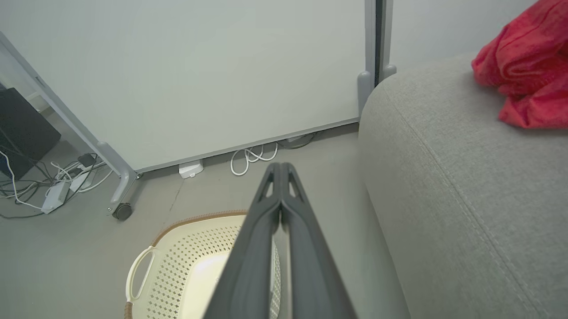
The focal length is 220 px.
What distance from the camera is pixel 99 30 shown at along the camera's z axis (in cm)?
54.3

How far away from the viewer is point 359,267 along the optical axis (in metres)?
0.487

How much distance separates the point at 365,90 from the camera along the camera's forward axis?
0.692 meters

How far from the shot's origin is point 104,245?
2.370 feet

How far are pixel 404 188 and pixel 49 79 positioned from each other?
3.174 ft

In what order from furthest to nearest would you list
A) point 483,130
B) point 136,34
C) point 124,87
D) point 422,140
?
point 124,87, point 136,34, point 422,140, point 483,130

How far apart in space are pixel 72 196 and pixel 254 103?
1.031 metres

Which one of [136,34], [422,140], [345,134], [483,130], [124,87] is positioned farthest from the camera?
[345,134]

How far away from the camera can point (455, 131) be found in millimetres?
248

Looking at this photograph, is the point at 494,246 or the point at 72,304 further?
the point at 72,304

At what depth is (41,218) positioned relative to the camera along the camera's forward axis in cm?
93.9

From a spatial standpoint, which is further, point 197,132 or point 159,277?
point 197,132

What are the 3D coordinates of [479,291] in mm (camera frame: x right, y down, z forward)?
(162, 110, 168)

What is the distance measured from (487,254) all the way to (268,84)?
0.621m

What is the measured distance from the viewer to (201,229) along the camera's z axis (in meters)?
0.526

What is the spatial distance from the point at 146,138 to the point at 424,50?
95.3cm

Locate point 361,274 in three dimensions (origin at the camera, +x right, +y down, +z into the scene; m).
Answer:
(0.175, 0.260, 0.475)

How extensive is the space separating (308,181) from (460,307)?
0.538 meters

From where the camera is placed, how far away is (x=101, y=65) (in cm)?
60.2

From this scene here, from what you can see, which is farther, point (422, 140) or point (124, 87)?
point (124, 87)

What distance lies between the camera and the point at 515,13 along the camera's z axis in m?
0.543

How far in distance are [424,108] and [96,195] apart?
1.250 m

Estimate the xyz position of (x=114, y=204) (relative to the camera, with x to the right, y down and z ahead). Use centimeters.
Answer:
(-60.6, 16.7, 76.6)
